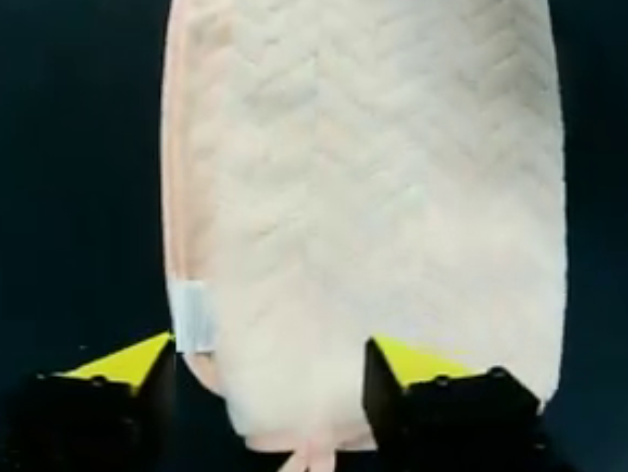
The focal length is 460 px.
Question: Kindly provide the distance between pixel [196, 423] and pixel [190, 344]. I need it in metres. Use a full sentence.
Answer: The vector from pixel [196, 423] to pixel [190, 344] has a length of 0.051 metres.

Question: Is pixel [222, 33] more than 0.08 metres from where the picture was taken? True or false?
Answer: True.

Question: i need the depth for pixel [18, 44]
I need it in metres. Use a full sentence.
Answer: Relative to the camera, pixel [18, 44] sits at a depth of 0.181 metres.

